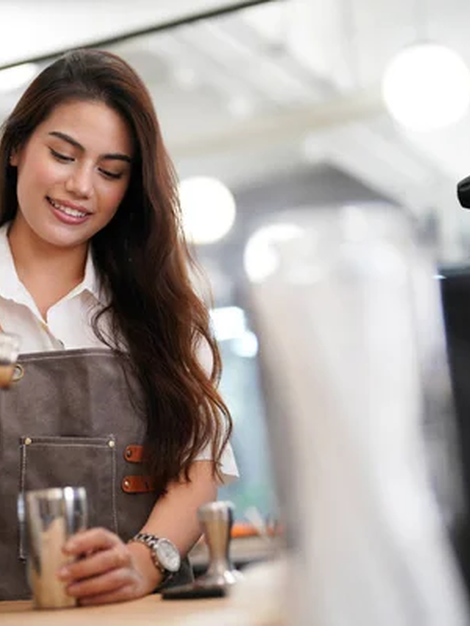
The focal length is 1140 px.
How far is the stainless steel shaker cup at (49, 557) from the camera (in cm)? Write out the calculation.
Opposite edges: (51, 488), (59, 609)
Actual size ≈ 13.4 cm
Size in the image = √((59 - 51)² + (609 - 488)²) = 121 px
Depth = focal length × actual size / size in the image = 1140 × 13.4 / 121 = 126.2 cm
